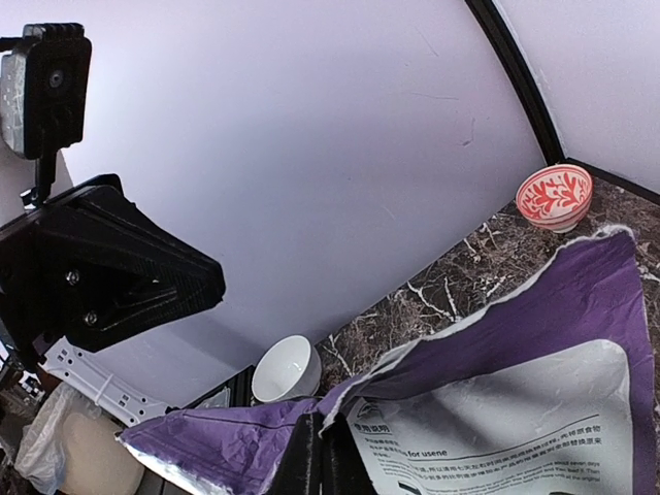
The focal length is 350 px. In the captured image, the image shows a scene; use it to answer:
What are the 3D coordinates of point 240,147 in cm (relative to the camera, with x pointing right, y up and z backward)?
(-11.7, 14.7, -49.6)

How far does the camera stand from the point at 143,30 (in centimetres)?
39.9

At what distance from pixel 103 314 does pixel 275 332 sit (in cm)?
52.5

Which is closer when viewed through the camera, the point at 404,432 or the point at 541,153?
the point at 404,432

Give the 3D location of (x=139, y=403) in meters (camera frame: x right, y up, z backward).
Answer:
(-0.251, -0.215, -0.414)

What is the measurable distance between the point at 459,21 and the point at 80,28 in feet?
1.779

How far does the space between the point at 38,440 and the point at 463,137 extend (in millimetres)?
960

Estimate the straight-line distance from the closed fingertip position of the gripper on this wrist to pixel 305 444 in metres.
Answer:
0.021

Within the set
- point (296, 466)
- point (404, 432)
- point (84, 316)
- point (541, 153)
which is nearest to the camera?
point (296, 466)

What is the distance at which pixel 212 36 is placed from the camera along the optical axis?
42.2cm

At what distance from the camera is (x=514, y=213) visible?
509mm

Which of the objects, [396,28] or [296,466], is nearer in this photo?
[296,466]

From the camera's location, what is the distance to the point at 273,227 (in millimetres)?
556

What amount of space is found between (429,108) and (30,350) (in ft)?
1.831

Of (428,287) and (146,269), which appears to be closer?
(146,269)

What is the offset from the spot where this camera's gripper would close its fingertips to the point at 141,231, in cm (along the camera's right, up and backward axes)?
(-7.2, 5.9, -3.6)

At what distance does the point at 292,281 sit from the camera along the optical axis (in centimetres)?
60.0

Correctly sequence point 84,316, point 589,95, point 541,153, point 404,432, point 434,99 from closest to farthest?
point 404,432 < point 84,316 < point 589,95 < point 434,99 < point 541,153

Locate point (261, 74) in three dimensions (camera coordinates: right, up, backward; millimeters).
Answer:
(-84, 246, -456)

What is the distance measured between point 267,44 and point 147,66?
17.7 centimetres

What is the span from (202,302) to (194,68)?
43.8cm

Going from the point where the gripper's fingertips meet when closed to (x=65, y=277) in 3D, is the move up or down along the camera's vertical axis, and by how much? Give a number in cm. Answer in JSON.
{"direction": "up", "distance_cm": 4.0}

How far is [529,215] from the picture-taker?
42.8cm

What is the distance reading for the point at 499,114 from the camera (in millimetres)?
522

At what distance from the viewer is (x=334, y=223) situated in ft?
1.857

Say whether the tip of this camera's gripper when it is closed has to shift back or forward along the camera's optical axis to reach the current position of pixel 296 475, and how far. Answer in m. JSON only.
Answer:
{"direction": "back", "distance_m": 0.032}

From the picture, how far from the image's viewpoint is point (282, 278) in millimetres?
597
